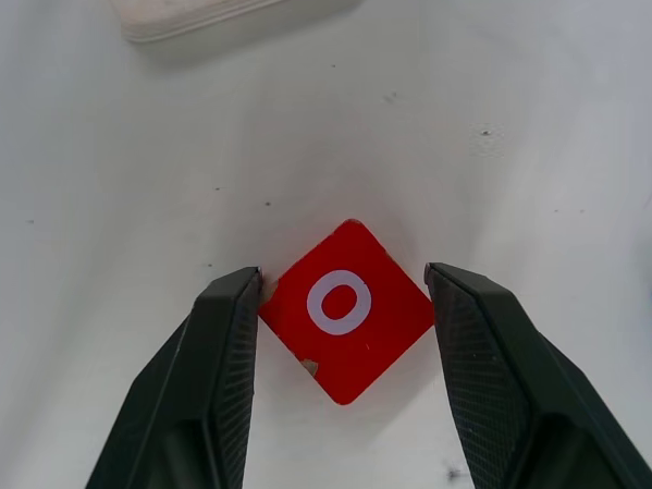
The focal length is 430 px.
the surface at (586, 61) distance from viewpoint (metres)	0.123
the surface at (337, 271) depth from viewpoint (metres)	0.104
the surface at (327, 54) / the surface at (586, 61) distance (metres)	0.076
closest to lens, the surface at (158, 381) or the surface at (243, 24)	surface at (158, 381)
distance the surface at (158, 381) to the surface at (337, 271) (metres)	0.051
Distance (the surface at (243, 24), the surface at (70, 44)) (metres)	0.043
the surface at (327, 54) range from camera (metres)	0.112
